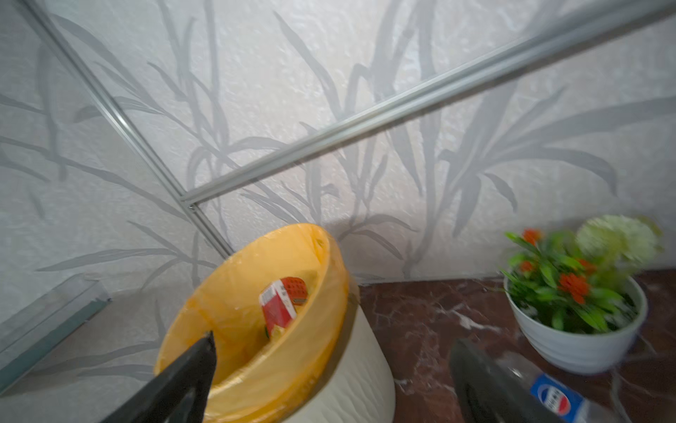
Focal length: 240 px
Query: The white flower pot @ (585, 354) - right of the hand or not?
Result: yes
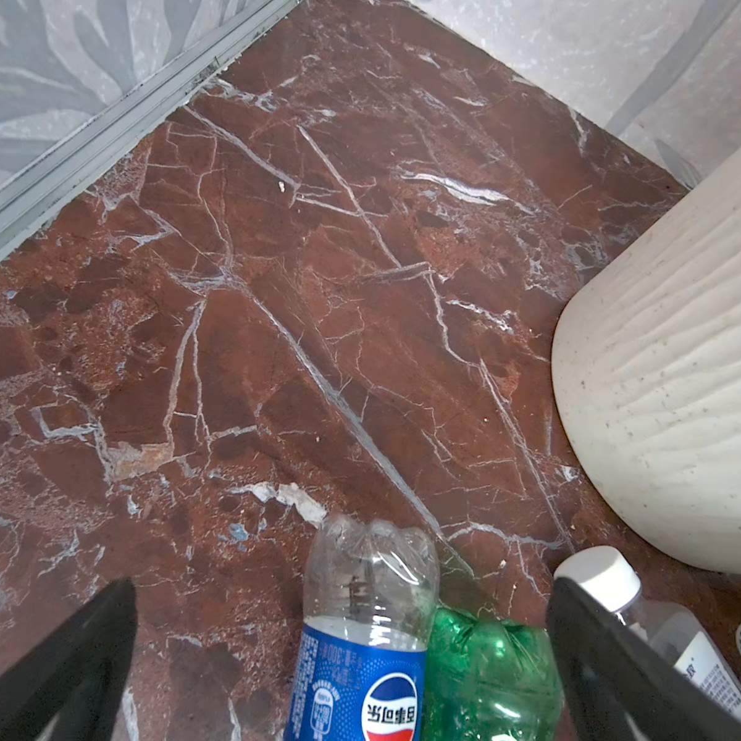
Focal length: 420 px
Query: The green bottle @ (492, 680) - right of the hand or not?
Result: yes
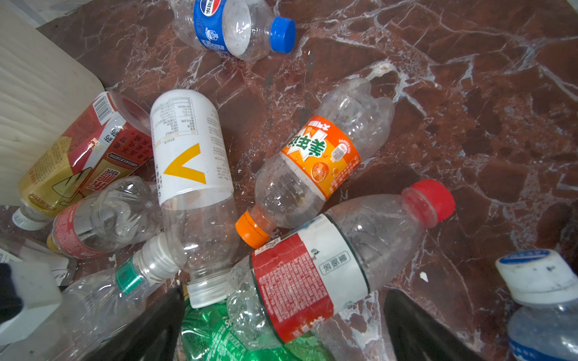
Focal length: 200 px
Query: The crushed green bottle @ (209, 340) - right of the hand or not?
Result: no
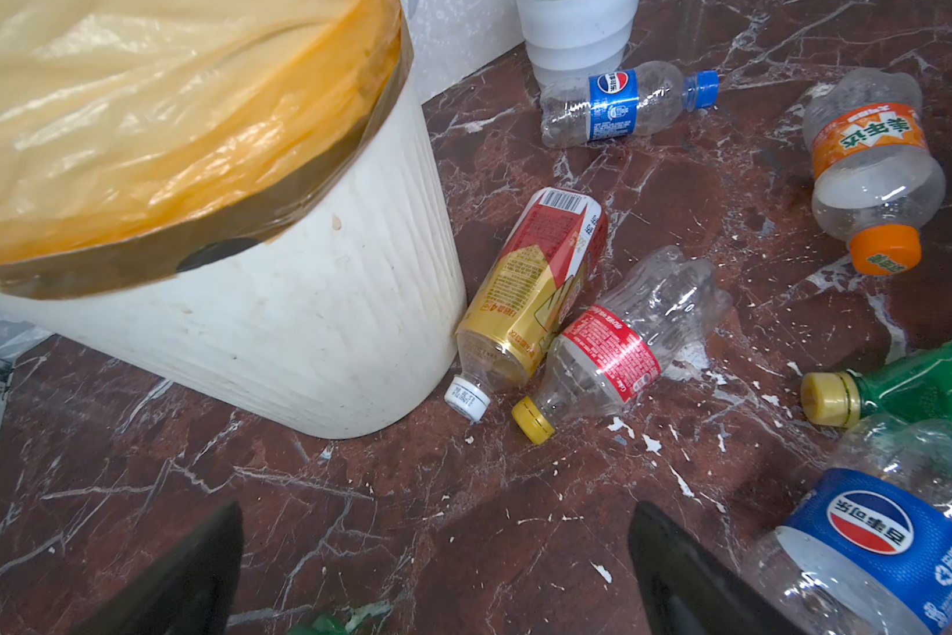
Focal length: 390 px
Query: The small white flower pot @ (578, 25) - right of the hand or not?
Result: yes
